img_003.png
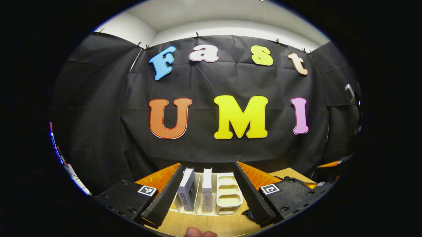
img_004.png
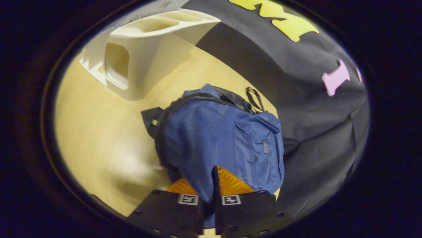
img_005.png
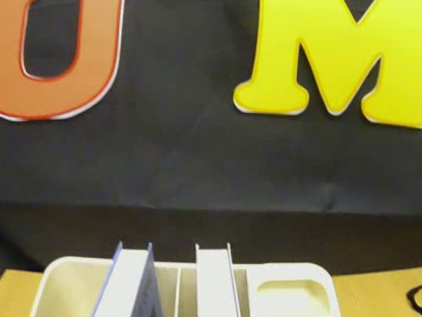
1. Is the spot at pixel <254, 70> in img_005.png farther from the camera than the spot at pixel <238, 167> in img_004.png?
Yep
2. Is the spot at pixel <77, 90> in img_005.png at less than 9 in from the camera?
Nope
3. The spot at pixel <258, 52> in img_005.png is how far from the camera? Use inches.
17.7
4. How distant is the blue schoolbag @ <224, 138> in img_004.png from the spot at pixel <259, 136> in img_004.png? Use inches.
5.5
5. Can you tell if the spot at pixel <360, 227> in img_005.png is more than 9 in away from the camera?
Yep
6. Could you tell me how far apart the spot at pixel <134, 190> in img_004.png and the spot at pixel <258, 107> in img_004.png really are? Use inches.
19.8
